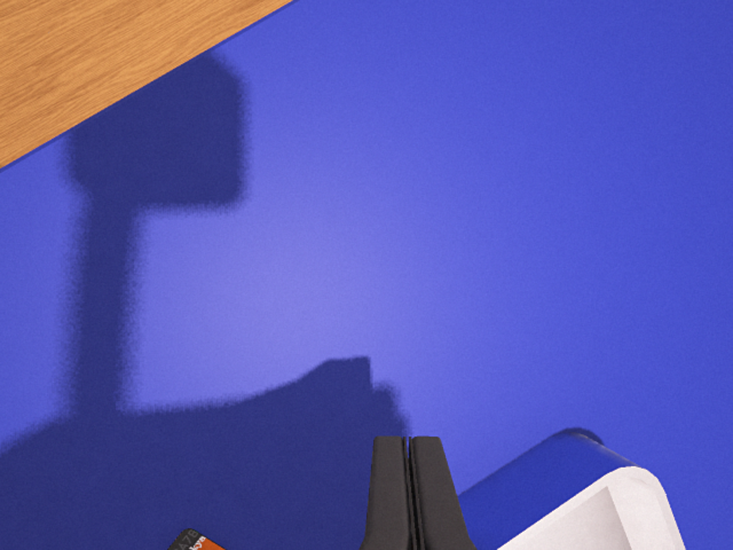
the surface at (x=44, y=275) depth - 6.0 inches
which farther the surface at (x=12, y=169) or the surface at (x=540, y=395) - the surface at (x=540, y=395)
depth to the surface at (x=1, y=416) - 5.9 inches
dist the surface at (x=210, y=492) to the surface at (x=540, y=395) - 5.7 inches
